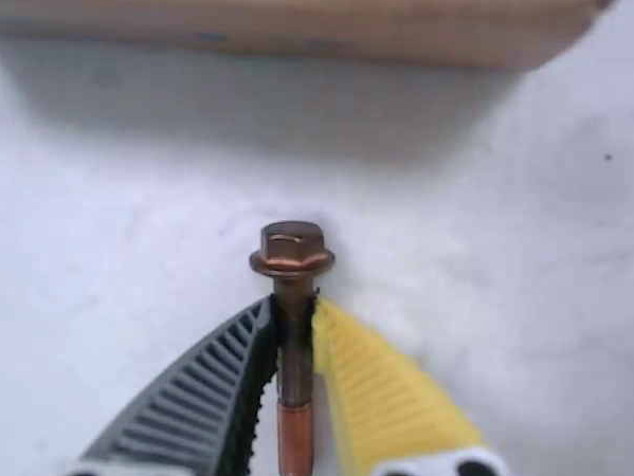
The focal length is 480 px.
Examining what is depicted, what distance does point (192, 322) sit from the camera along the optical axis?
14.0 centimetres

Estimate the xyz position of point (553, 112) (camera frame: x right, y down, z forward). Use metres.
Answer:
(0.052, -0.028, 0.106)

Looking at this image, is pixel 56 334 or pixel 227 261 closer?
pixel 227 261

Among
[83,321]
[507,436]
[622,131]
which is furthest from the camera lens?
[83,321]

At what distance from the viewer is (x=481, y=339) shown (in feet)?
0.399

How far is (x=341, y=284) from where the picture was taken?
128 mm

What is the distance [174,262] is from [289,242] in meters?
0.044

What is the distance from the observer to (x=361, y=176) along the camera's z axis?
121 millimetres

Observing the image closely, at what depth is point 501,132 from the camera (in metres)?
0.110

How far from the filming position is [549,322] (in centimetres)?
11.6

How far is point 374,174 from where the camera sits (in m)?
0.120

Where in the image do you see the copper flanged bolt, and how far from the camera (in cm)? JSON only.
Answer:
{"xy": [290, 250], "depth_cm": 11.1}

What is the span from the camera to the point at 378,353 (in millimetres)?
103

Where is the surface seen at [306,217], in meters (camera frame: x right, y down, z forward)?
(-0.003, -0.005, 0.127)

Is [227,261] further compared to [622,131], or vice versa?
[227,261]

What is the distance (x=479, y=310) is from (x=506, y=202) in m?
0.028

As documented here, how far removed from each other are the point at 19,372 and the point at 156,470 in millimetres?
115
